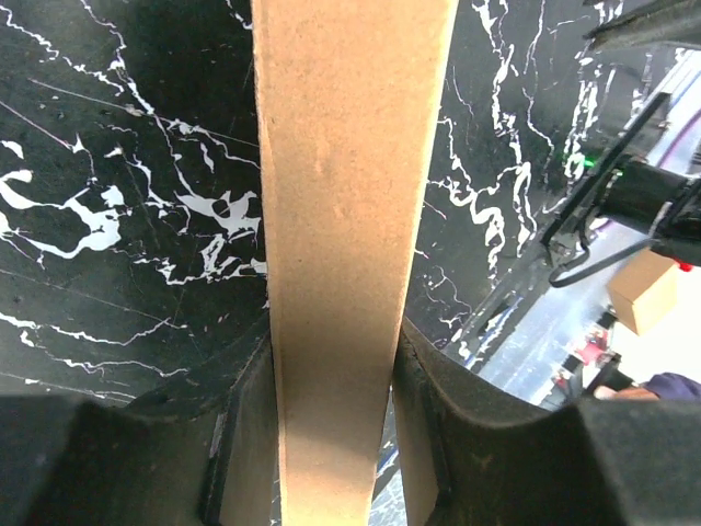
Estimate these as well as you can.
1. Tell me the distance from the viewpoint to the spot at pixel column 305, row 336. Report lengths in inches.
4.1
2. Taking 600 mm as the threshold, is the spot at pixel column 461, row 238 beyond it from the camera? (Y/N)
N
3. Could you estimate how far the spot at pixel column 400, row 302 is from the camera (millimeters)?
99
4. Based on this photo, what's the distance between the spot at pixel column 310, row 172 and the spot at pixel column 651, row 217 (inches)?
17.3
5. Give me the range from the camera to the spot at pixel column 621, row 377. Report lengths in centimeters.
104.2
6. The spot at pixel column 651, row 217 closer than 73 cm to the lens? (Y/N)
Y
